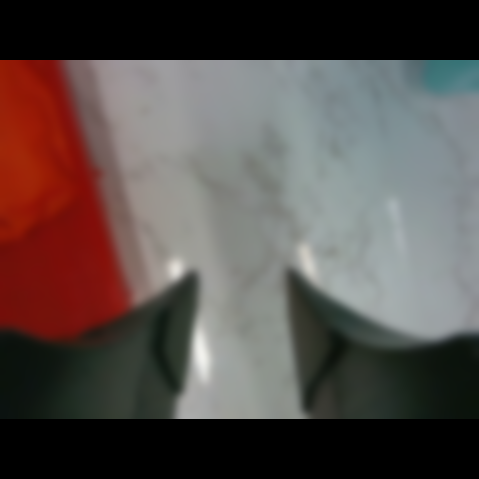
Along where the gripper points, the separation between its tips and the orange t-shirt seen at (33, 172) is 0.17 meters.
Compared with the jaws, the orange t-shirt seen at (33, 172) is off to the left.
